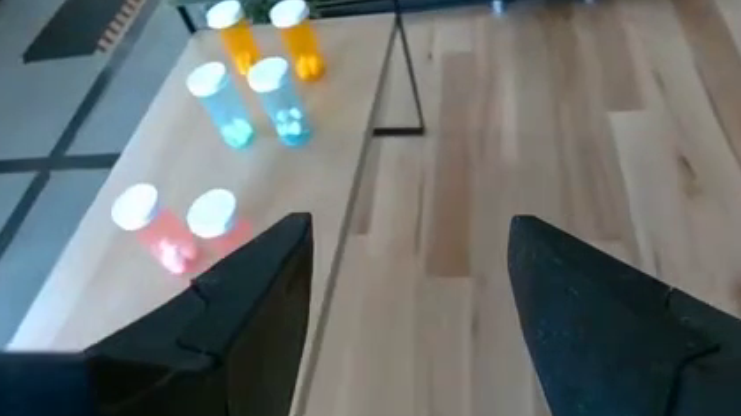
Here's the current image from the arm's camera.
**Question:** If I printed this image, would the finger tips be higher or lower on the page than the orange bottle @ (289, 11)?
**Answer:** Lower

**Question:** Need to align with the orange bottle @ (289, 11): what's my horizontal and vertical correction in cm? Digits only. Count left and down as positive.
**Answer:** [7.0, -0.3]

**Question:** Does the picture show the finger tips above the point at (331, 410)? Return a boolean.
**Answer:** True

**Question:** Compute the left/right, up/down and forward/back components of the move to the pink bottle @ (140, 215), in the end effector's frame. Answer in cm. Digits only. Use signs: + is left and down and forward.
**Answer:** [13.5, 8.7, 18.1]

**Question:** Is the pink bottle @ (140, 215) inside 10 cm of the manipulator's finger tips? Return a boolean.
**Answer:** False

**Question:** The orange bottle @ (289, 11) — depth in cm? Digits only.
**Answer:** 41.4

